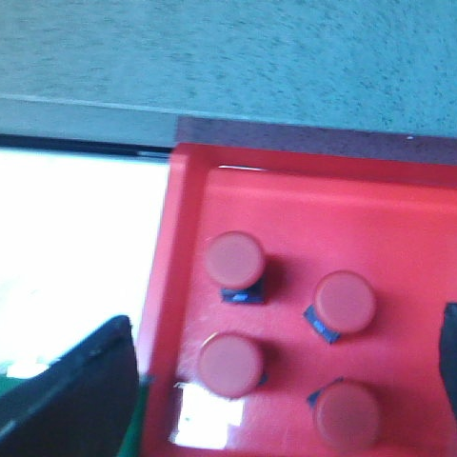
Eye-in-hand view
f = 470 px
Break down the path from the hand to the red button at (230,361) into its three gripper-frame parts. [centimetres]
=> left by 3.4, down by 10.0, forward by 12.4
